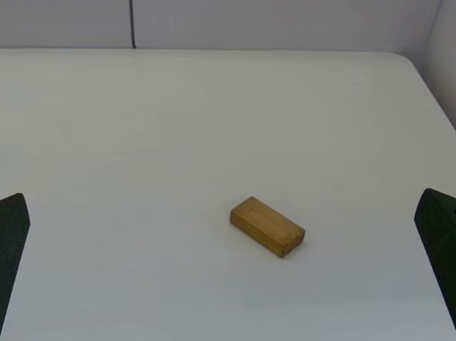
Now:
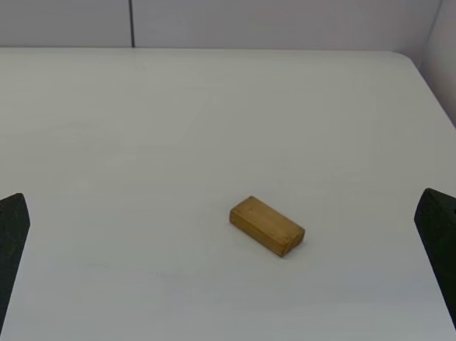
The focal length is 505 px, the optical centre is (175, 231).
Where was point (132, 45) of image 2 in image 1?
[133, 46]
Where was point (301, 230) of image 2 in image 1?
[301, 231]
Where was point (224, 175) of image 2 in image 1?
[223, 175]
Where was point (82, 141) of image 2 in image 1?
[81, 141]
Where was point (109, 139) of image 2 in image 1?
[109, 139]
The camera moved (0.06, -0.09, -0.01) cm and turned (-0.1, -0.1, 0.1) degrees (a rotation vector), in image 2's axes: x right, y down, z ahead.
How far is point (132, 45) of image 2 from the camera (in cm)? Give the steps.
Same point in image 1: (133, 46)
Lens distortion: small
With the camera's turn undone = (133, 46) rotated by (0.1, 0.1, -0.1) degrees = (134, 45)
Shift in x = 134 − 132 = 2 px, too small to triangulate
Depth by eye ≈ 68.2 cm
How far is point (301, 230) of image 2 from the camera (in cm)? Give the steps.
Same point in image 1: (301, 231)
Lens distortion: small
With the camera's turn undone = (301, 231) rotated by (0.1, 0.1, -0.1) degrees = (302, 230)
Shift in x = 302 − 301 = 1 px, too small to triangulate
Depth by eye ≈ 38.9 cm
